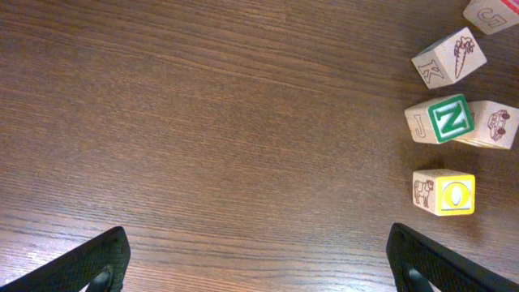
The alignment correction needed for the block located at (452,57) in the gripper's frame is 14.3 centimeters right and 4.7 centimeters up.
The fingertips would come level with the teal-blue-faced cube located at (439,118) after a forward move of 11.5 centimeters.
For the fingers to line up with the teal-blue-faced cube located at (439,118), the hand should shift 13.5 centimeters right.
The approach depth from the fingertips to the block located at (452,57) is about 13.3 centimeters.
